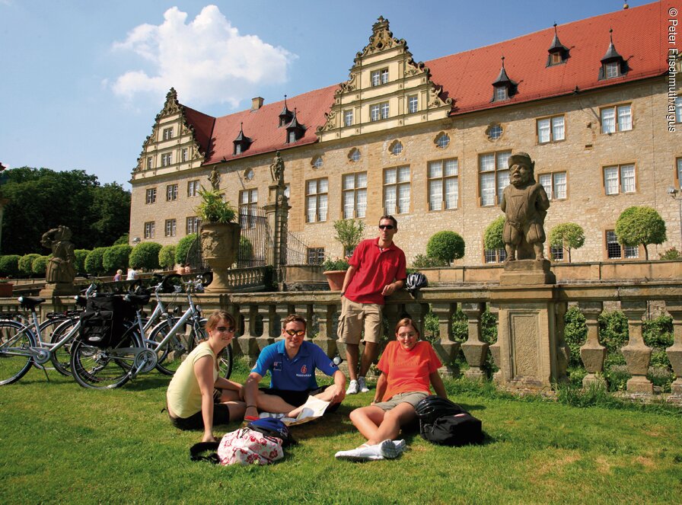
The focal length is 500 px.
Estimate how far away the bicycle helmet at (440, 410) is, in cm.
354.7
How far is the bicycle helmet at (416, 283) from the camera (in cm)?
527.0
